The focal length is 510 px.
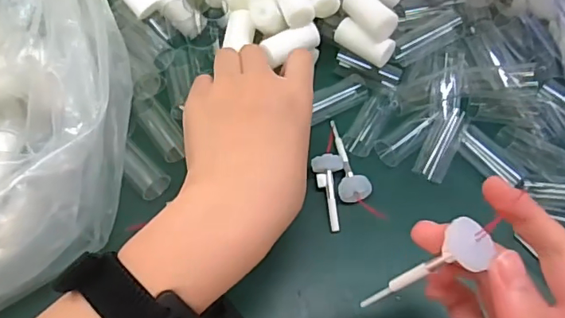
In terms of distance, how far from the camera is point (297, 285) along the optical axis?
316mm

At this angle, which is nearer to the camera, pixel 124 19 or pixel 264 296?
pixel 264 296

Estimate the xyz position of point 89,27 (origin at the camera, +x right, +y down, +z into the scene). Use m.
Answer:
(-0.109, -0.075, 0.291)

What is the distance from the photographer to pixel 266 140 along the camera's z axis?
0.873 feet

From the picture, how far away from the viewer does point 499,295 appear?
0.19 meters

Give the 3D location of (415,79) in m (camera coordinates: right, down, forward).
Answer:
(0.097, -0.057, 0.372)

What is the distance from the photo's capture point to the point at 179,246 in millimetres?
231

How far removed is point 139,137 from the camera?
0.35 metres

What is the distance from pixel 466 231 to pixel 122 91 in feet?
0.72

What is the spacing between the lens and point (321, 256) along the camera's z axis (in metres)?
0.32

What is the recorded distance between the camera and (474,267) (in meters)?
0.19

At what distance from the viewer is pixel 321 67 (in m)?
0.39

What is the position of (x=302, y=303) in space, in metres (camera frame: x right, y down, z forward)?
(0.012, 0.087, 0.310)

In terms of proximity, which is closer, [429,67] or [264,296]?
[264,296]

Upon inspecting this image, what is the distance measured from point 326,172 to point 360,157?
0.093 ft

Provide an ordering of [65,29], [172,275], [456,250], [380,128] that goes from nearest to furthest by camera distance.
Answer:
[456,250]
[172,275]
[65,29]
[380,128]

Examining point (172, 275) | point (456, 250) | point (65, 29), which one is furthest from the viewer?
point (65, 29)

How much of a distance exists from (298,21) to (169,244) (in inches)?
7.51

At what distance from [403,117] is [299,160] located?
11.7 cm

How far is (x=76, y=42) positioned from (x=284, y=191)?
0.469 ft

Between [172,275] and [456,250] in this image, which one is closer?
[456,250]

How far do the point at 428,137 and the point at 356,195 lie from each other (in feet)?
0.21

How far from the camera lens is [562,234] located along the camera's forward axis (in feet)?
0.70
